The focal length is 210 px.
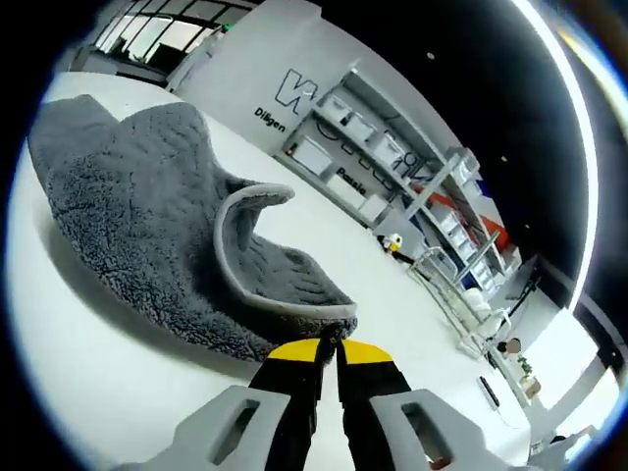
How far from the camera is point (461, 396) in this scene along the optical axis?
0.806ft

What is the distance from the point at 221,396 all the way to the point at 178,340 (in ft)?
0.249

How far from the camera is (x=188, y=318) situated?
0.100 m

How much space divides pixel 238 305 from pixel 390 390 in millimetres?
102

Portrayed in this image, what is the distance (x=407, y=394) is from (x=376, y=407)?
0.014 metres

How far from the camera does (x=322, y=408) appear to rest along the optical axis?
128mm

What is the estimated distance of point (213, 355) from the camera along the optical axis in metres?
0.114

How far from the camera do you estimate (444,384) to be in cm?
26.7

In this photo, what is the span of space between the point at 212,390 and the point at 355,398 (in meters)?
0.095

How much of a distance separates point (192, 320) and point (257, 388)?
2.62 inches

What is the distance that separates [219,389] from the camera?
9.7 cm

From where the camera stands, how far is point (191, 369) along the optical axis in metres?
0.095

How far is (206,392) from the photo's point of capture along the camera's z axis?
8.9cm

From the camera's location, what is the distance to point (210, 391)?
0.091 meters

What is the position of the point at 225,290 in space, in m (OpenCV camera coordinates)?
(-0.067, 0.031, 0.124)

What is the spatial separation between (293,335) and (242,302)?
3.9 cm

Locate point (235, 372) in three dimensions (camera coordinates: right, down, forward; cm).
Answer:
(-6.2, 8.9, 11.5)

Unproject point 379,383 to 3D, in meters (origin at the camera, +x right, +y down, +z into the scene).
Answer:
(0.021, 0.055, 0.067)
